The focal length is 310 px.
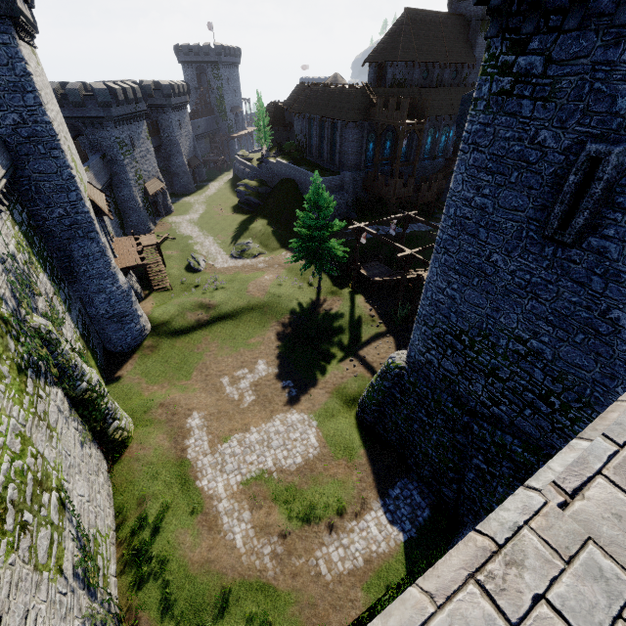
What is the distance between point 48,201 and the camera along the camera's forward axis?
1889cm

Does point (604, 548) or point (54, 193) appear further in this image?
point (54, 193)

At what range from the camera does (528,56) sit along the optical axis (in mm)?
8125

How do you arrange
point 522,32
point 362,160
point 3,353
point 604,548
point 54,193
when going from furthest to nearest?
1. point 362,160
2. point 54,193
3. point 3,353
4. point 522,32
5. point 604,548

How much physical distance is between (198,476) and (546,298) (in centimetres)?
1766

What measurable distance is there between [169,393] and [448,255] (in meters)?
19.5

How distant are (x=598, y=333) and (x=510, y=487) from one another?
709cm

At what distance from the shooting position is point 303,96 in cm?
4653

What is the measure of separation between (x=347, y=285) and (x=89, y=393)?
23323 mm

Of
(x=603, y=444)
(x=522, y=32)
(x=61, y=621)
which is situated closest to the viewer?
(x=603, y=444)

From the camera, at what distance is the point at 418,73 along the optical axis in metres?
42.7

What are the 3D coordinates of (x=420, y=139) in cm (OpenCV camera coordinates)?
(1245, -2018, 3638)

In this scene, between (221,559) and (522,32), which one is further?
(221,559)

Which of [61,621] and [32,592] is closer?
[32,592]

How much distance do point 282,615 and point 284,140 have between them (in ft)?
212

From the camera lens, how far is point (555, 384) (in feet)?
33.2

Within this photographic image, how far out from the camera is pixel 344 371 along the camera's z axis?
23203 mm

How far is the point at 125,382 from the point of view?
22500 mm

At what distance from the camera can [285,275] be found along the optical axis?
34.5 m

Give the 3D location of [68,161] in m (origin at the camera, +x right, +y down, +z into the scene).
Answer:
(-14.53, -9.00, 18.64)

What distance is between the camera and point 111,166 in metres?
39.7

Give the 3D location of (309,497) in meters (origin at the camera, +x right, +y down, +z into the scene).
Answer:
(-0.17, 9.36, 15.88)

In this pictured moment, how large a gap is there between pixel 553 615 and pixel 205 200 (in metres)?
63.9
